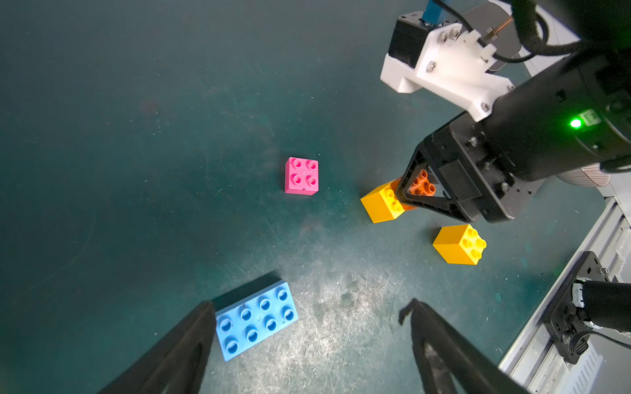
If the robot visits the pink square studded plastic brick at (301, 181) first and then the yellow brick at (458, 244), which way does it travel between them, left or right?
Answer: right
Which direction, right or left, would you tug the yellow brick at (458, 244) to get it farther from the middle of the image?
Answer: right
If this photo were flipped upside down, would the pink square studded plastic brick at (301, 181) appear below the blue brick at (257, 316)?
Answer: yes
If this image loads line by line from the bottom up, which of the blue brick at (257, 316) or the yellow brick at (458, 244) appears on screen first?
Answer: the blue brick
